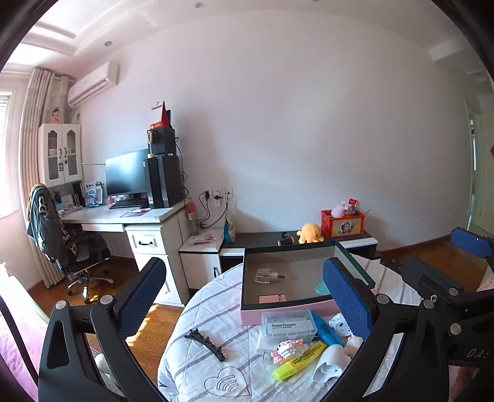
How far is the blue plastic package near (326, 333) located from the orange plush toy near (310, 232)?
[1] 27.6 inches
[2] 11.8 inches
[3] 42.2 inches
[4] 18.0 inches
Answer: 3
